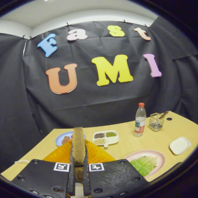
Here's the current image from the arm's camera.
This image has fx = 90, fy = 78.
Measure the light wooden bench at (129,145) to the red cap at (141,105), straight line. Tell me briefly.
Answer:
The distance is about 262 millimeters.
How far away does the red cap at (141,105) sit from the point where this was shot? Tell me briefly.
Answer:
I'd estimate 452 millimeters.
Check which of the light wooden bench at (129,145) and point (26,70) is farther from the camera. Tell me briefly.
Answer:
Point (26,70) is the more distant one.
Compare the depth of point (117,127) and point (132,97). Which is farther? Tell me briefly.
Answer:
Farther: point (132,97)
